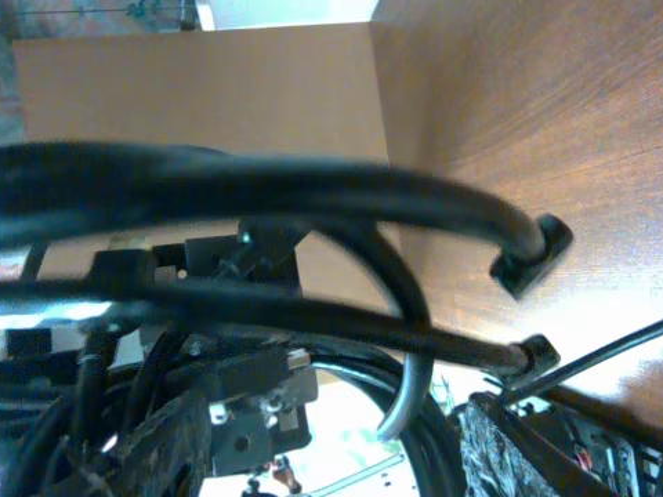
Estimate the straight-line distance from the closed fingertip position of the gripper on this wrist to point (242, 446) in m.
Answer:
0.121

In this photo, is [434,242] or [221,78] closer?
[434,242]

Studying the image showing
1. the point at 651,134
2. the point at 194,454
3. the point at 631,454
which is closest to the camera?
the point at 194,454

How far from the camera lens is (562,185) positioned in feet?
1.582

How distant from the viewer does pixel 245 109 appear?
1.014 meters

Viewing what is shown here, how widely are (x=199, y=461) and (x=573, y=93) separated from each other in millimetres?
493

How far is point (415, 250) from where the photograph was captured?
96.4 centimetres

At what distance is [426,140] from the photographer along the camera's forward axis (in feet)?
2.712

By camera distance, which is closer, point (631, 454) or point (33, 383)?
point (33, 383)

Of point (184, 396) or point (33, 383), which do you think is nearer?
point (184, 396)

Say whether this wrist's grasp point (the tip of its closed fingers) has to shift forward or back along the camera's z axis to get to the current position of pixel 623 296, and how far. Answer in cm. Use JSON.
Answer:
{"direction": "forward", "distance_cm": 32.7}

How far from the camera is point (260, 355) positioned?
0.124m

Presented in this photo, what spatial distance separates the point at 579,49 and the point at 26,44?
1.071m

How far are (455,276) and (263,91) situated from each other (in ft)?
1.963

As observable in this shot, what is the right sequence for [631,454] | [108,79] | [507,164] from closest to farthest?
1. [631,454]
2. [507,164]
3. [108,79]

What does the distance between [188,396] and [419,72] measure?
2.717 feet

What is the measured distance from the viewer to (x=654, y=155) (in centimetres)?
36.7

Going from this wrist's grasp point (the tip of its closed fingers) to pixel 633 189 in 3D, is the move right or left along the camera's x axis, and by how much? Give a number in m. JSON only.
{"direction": "right", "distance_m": 0.268}

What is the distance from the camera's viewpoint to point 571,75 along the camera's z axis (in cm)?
44.6

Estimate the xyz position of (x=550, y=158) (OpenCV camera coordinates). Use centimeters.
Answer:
(24.6, -10.2, 49.6)

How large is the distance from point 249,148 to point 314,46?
0.284 meters

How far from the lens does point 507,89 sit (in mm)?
557

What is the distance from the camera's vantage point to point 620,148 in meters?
0.399

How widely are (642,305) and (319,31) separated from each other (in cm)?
90.3

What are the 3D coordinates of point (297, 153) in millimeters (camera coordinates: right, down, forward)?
(-77, -216, 1029)

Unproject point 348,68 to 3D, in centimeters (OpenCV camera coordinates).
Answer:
(4.1, -42.2, 104.6)

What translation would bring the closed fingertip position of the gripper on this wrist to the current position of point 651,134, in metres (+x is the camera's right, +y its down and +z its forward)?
(0.267, -0.130, 0.273)
